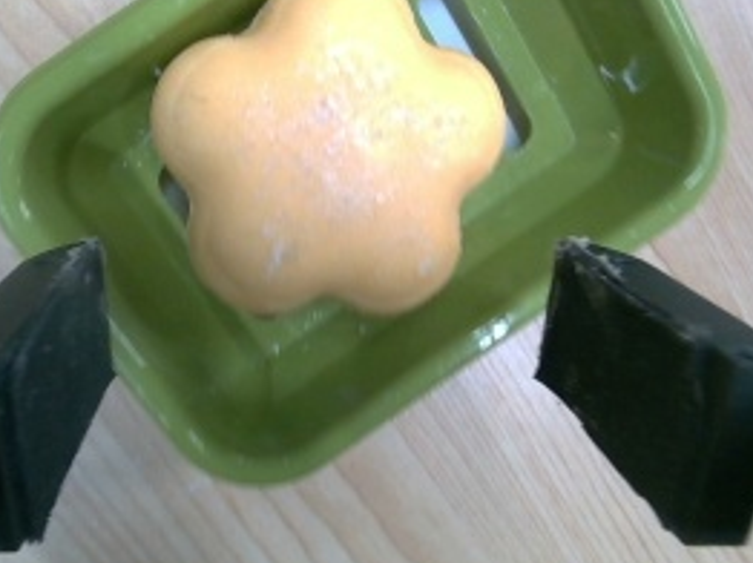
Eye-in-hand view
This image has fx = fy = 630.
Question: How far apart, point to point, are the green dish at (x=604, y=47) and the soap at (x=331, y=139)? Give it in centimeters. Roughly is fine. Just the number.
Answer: 7

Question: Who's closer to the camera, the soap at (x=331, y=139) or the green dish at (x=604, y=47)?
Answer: soap

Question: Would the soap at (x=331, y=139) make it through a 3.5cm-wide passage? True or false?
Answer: False.

